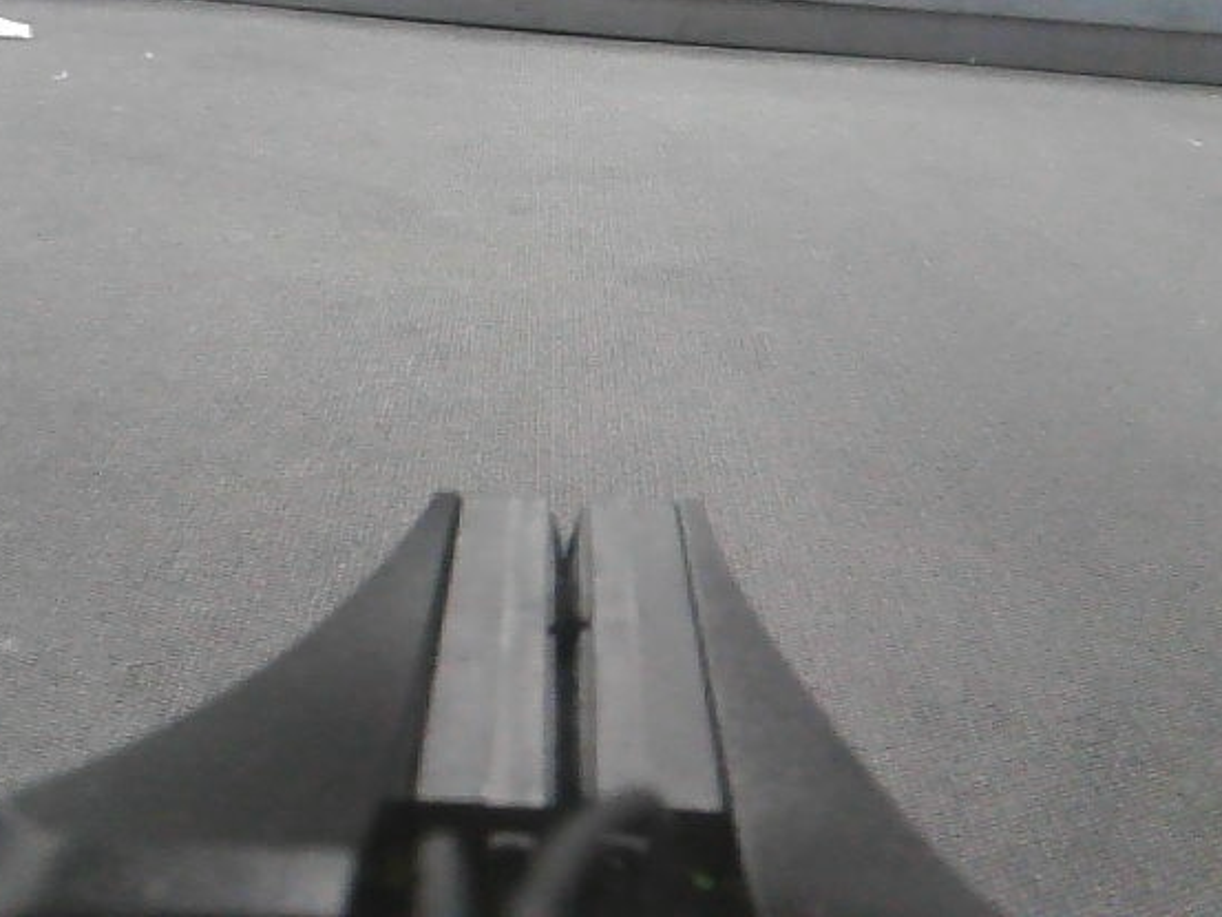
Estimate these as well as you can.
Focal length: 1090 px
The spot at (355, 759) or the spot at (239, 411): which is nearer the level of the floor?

the spot at (239, 411)

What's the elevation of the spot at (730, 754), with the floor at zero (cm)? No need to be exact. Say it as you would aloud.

fourteen centimetres

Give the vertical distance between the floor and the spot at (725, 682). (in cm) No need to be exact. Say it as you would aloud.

fourteen centimetres

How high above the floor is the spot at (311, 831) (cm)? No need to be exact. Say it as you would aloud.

fifteen centimetres

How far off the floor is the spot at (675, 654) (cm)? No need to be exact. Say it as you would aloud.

fourteen centimetres

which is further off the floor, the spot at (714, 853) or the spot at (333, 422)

the spot at (714, 853)

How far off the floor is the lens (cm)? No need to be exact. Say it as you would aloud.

twenty centimetres

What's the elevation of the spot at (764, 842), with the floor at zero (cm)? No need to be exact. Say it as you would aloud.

fourteen centimetres

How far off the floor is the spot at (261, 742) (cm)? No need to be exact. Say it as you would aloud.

fourteen centimetres

